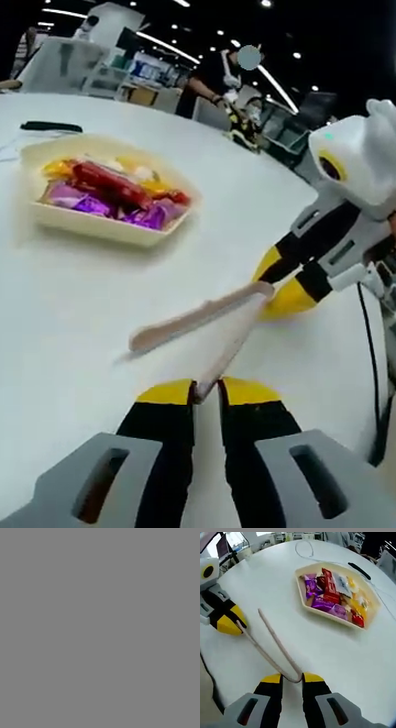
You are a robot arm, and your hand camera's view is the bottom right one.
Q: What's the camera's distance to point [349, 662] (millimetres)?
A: Approx. 127 mm.
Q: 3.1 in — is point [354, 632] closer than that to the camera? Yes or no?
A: No.
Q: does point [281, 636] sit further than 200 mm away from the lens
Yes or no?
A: No.
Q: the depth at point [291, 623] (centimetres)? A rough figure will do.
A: Approx. 16 cm.
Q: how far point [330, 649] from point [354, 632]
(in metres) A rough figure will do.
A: Approx. 0.06 m.
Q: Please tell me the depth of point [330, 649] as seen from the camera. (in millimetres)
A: Approx. 138 mm.
